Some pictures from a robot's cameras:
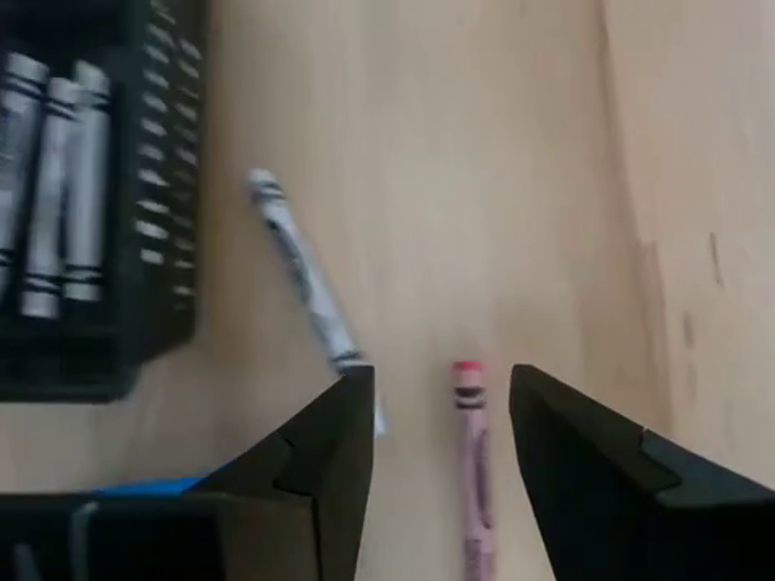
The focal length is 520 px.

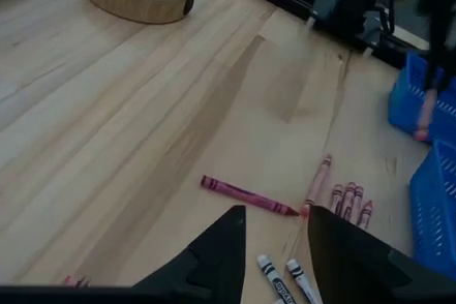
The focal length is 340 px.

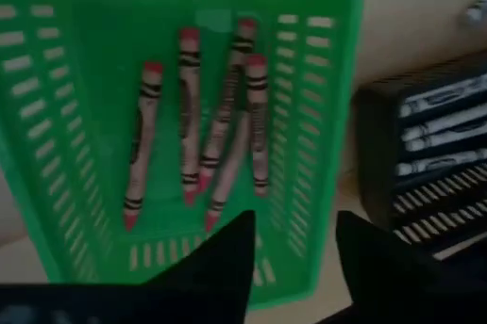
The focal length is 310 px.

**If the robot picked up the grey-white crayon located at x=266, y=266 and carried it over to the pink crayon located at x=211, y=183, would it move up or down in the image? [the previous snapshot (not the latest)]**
Up

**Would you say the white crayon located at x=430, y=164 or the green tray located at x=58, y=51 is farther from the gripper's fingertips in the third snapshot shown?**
The white crayon

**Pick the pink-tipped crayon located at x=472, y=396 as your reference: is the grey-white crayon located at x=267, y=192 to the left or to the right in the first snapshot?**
Left

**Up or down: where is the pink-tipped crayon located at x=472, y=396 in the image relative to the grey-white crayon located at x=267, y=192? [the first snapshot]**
Down

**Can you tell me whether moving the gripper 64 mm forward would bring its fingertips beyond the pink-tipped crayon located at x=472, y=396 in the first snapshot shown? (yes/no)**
Yes

